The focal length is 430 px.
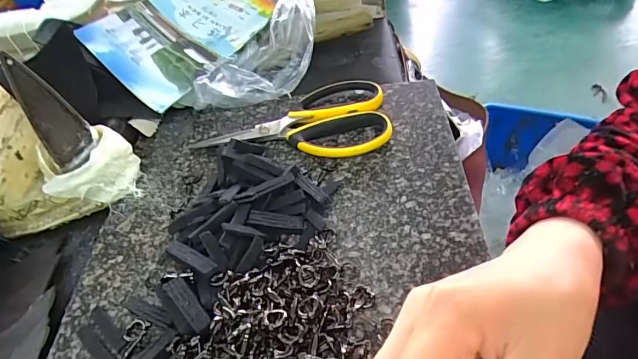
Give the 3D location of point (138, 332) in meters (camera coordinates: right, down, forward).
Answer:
(-0.139, 0.118, 0.328)

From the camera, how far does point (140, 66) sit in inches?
19.79

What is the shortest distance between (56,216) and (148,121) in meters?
0.141

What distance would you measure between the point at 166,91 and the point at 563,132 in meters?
0.716

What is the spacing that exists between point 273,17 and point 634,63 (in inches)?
67.74

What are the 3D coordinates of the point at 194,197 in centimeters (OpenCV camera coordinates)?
(-12.1, 1.7, 41.4)

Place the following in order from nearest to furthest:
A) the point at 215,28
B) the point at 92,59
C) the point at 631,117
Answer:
the point at 631,117 < the point at 92,59 < the point at 215,28

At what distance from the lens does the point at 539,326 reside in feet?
0.571

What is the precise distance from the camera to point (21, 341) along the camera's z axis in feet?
1.135

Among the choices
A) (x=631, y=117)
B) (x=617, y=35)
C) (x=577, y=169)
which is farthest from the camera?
(x=617, y=35)

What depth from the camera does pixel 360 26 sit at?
1.807ft

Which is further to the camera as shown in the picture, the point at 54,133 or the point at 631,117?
the point at 54,133

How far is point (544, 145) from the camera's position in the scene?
2.738 feet

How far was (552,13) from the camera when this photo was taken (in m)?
1.699

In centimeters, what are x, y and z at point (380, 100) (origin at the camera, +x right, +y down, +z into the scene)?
(6.6, -8.4, 45.3)

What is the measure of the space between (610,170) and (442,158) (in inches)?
6.48

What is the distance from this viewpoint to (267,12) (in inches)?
21.47

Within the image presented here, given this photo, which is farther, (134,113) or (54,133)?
(134,113)

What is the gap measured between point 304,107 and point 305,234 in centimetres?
16.7

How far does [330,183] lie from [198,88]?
0.656 ft

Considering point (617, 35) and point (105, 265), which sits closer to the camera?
point (105, 265)

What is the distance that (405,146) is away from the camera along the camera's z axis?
416 mm

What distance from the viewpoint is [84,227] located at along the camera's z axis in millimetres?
441
